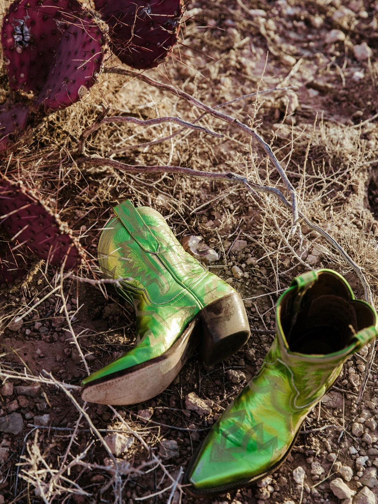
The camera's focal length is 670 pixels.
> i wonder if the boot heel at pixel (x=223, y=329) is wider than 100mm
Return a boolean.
False
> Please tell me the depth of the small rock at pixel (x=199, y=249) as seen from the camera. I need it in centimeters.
108.6cm.
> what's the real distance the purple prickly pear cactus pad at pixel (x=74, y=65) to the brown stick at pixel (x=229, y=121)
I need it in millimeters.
240mm.
